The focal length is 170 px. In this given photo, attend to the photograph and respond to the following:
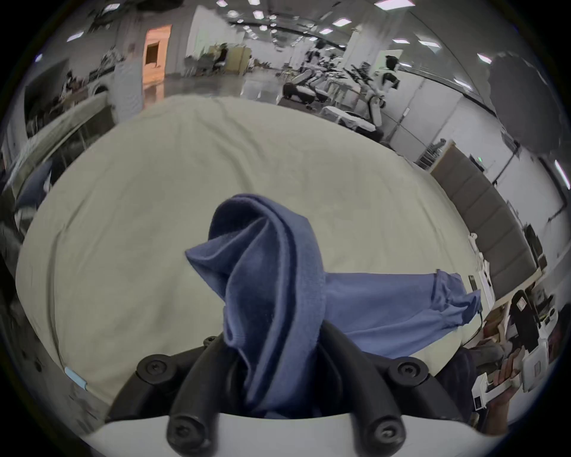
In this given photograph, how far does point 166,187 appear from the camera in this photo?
0.26 metres

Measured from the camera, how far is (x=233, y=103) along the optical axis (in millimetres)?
645

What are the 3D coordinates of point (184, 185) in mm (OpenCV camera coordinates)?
(-192, -84, 278)

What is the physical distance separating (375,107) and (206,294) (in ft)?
9.67

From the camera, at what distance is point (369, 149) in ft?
2.40

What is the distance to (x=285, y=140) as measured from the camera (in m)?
0.49

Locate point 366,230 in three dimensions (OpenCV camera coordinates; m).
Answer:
(0.171, 0.003, 0.334)

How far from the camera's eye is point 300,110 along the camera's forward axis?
263.4 centimetres

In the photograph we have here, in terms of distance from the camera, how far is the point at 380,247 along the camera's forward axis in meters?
0.32

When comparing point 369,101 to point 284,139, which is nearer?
point 284,139

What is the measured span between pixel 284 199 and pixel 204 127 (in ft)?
1.24

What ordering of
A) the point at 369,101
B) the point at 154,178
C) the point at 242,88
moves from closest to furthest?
the point at 154,178 → the point at 369,101 → the point at 242,88

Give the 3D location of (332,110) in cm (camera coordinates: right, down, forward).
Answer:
(43.0, -108.7, 126.5)

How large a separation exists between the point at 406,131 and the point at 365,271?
3.58 meters

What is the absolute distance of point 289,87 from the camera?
8.897 ft

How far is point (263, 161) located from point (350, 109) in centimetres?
545.8

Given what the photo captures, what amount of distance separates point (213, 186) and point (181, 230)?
10.9 centimetres

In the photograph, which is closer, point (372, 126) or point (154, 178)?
point (154, 178)

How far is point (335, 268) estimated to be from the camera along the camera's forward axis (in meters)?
0.26

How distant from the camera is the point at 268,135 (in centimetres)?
47.8

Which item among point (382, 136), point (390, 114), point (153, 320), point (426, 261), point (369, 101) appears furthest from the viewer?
point (390, 114)

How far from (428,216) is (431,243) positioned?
0.573ft

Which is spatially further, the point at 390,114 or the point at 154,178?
the point at 390,114
